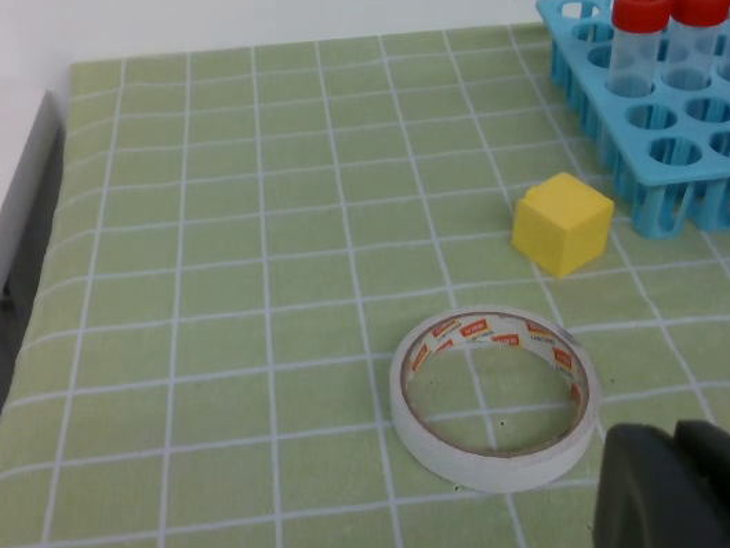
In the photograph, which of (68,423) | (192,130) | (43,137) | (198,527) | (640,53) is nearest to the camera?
(198,527)

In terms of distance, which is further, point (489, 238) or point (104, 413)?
point (489, 238)

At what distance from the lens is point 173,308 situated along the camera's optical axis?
46.5 centimetres

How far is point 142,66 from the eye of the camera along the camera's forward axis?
670 millimetres

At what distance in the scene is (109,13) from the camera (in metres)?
0.657

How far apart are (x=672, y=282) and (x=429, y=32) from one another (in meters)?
0.325

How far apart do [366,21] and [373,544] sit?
0.458m

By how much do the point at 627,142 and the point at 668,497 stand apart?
1.337 feet

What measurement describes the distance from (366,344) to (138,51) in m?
0.375

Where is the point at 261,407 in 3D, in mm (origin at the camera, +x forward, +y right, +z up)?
(411, -51, -66)

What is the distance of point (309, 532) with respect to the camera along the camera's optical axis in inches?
14.18

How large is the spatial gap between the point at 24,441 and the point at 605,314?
0.300 meters

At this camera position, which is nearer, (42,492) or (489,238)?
(42,492)

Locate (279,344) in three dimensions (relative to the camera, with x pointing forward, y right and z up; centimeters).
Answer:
(44.2, -4.5, -3.7)

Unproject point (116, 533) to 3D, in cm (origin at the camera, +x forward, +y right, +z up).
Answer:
(36.3, -10.7, -11.2)

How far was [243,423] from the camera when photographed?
0.404 m

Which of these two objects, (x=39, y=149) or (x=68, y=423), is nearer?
(x=68, y=423)

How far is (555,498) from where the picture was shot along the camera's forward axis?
1.209 feet

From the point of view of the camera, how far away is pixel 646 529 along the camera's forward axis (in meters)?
0.089

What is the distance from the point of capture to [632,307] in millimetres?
452

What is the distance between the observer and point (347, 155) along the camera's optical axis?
57.0 centimetres

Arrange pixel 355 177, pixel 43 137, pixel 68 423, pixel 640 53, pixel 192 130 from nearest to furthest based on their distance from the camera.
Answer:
pixel 68 423, pixel 640 53, pixel 355 177, pixel 192 130, pixel 43 137

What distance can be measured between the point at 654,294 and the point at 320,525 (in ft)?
0.726
